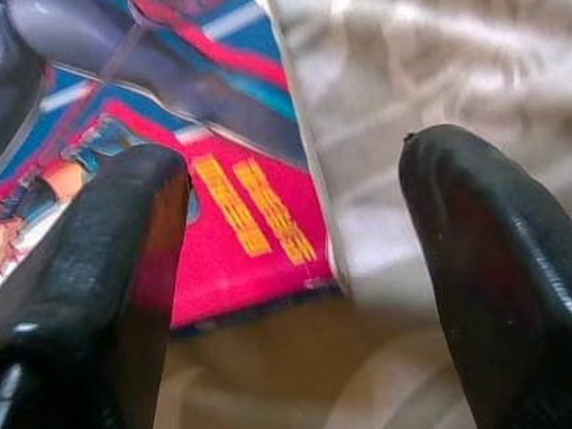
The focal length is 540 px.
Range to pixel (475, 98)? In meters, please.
Roughly 0.118 meters.
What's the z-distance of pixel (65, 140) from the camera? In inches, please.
Its depth is about 5.8 inches.
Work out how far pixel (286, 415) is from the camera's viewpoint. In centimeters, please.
13.2 centimeters or so.
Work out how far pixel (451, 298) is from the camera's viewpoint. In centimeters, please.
Estimated at 8.1 centimeters.
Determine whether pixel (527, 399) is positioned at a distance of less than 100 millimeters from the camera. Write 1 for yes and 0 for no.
1
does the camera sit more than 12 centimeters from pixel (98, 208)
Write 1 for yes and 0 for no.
0
